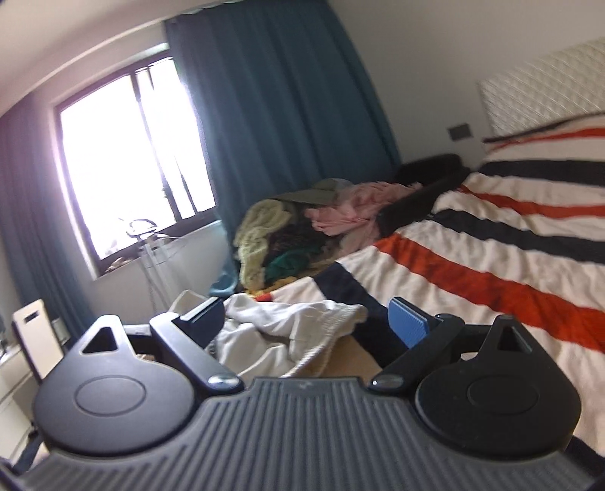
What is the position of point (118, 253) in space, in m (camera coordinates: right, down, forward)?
(-1.368, 0.140, 1.698)

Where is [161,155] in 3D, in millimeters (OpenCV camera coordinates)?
(-1065, -575, 1804)

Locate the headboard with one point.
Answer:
(545, 91)

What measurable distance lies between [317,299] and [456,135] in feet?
4.79

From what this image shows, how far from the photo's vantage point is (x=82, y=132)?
5.194 ft

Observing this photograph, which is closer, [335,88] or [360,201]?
[360,201]

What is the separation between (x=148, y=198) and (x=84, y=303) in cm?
92.1

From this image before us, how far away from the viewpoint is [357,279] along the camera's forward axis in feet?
2.22

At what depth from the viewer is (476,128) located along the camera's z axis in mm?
1320

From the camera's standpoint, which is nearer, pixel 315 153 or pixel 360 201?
pixel 360 201

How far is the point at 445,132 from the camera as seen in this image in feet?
5.16

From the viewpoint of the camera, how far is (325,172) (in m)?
1.96

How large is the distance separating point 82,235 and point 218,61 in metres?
1.62

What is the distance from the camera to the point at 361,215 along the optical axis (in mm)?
1443

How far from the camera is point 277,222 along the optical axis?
5.176 feet

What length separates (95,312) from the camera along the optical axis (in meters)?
1.56

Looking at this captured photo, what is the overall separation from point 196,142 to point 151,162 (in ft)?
1.24
